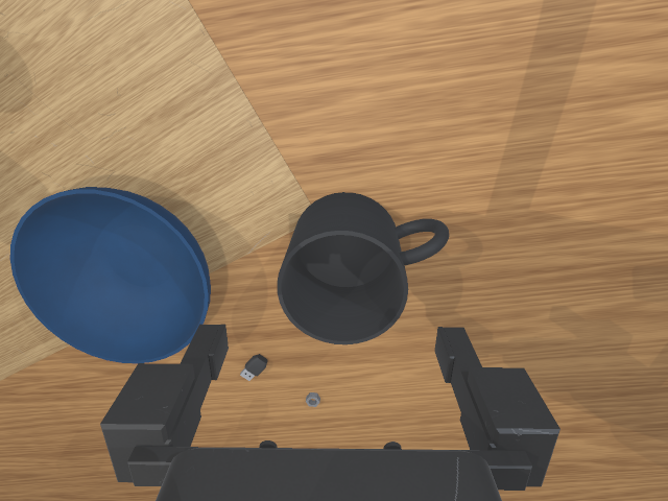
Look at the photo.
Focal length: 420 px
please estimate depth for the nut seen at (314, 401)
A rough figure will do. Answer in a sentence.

The nut seen at (314, 401) sits about 44cm away.

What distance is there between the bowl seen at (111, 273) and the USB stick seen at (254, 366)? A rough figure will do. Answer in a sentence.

The distance is about 16cm.

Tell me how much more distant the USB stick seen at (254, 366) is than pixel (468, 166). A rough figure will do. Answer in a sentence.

The USB stick seen at (254, 366) is 8cm farther back.

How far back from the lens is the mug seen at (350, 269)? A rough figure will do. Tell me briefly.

37cm, roughly.

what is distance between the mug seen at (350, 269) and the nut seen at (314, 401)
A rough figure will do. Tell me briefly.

About 16cm, straight-line.

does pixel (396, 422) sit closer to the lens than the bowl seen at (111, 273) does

no

